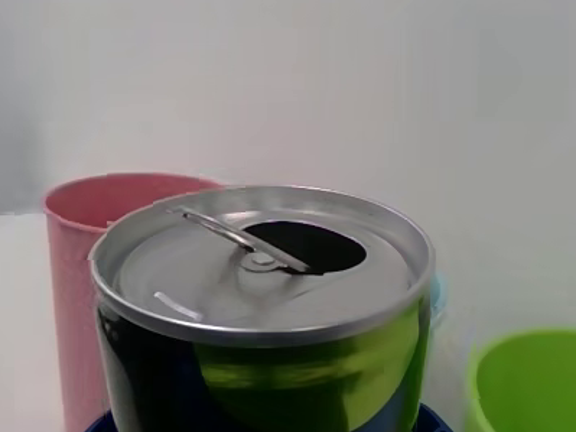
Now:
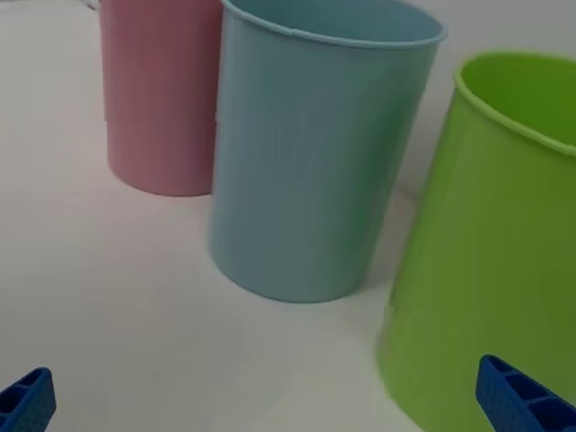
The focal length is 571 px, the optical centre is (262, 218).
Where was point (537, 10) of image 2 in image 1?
[536, 245]
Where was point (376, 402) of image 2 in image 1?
out of view
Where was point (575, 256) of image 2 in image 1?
out of view
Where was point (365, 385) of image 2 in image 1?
out of view
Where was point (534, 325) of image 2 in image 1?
out of view
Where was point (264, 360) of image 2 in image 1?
out of view
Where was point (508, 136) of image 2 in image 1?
out of view
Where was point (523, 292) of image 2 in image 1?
out of view
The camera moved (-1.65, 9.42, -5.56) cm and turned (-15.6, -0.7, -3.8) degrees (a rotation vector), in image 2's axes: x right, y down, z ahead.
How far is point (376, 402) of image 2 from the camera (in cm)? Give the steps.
Same point in image 1: out of view, so can't triangulate
Depth ≈ 39.7 cm
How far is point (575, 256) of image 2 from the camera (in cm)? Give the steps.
Same point in image 1: out of view, so can't triangulate
Depth ≈ 27.6 cm
